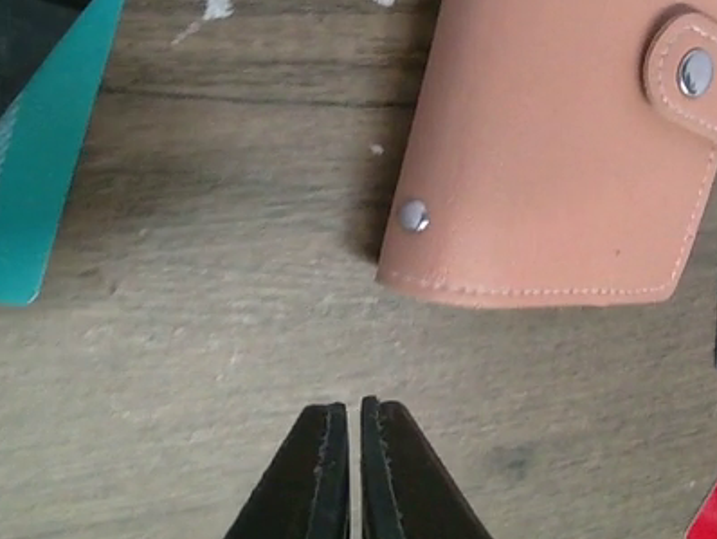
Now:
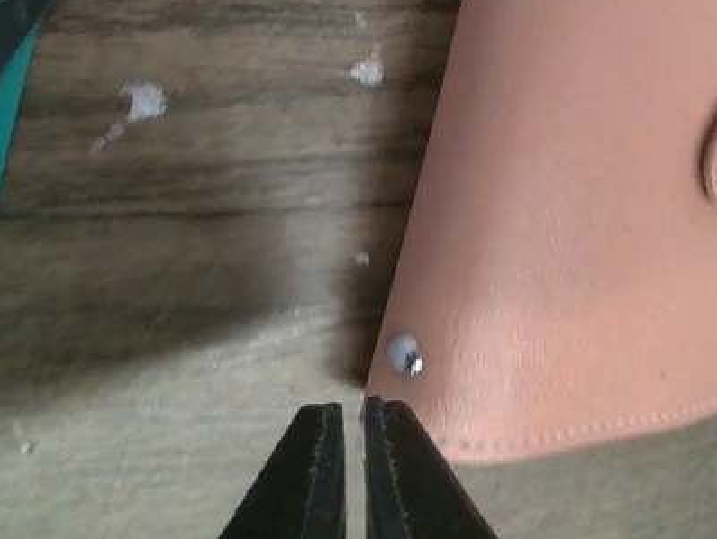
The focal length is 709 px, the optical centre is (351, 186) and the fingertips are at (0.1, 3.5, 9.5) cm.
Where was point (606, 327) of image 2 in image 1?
[569, 209]
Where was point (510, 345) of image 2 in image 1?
[493, 222]
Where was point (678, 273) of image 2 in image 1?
[626, 162]
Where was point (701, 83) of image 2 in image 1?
[638, 8]
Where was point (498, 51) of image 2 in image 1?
out of view
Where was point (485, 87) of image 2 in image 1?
[475, 0]
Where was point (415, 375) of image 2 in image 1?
[422, 233]
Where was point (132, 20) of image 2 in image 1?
out of view
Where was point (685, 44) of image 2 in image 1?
out of view
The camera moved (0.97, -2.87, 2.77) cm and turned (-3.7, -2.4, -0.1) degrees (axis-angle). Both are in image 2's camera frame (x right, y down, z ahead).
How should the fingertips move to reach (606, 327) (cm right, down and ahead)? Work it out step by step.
Same point in image 1: (569, 209)
Lens distortion: small
Without the rotation = (569, 209) rotated by (3.7, 2.4, 0.1) degrees = (602, 164)
Parallax in y = 164 − 327 = -163 px
Pixels from centre = 164 − 186 = -22 px
Depth = (focal length × move down − pixels from centre × move ahead) / parallax = (709 × (-2.87) − (-22) × 2.77) / (-163) = (-2034.83 − (-60.94)) / (-163) = -1973.89 / (-163) = 12.1 cm
Right of the camera = (x − centre x) × depth / focal length = (606 − 351) × 12.1 / 709 = 4.4 cm
Down from the camera = (y − centre y) × depth / focal length = (327 − 186) × 12.1 / 709 = 2.4 cm
Offset = (right, down, depth) − fingertips = (4.4, 2.4, 12.1) − (0.1, 3.5, 9.5) = (4.3, -1.1, 2.6) cm
Would closing now pinch that exact spot? no
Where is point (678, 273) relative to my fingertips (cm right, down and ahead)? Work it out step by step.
Same point in image 1: (626, 162)
Lens distortion: small
Without the rotation = (626, 162) rotated by (3.7, 2.4, 0.1) degrees = (662, 116)
Parallax in y = 116 − 273 = -157 px
Pixels from centre = 116 − 186 = -70 px
Depth = (focal length × move down − pixels from centre × move ahead) / parallax = (709 × (-2.87) − (-70) × 2.77) / (-157) = (-2034.83 − (-193.9)) / (-157) = -1840.93 / (-157) = 11.7 cm
Right of the camera = (x − centre x) × depth / focal length = (678 − 351) × 11.7 / 709 = 5.4 cm
Down from the camera = (y − centre y) × depth / focal length = (273 − 186) × 11.7 / 709 = 1.4 cm
Offset = (right, down, depth) − fingertips = (5.4, 1.4, 11.7) − (0.1, 3.5, 9.5) = (5.3, -2.1, 2.2) cm
Would closing now pinch that exact spot? no
